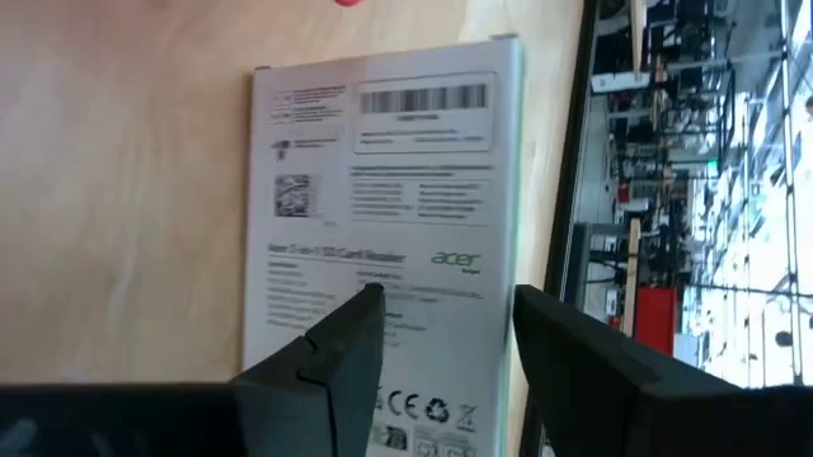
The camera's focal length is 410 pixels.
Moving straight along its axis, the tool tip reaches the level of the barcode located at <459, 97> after 1 centimetre.
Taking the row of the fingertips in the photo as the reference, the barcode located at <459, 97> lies above it.
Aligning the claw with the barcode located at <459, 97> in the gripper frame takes 0 centimetres to the right and 5 centimetres up.
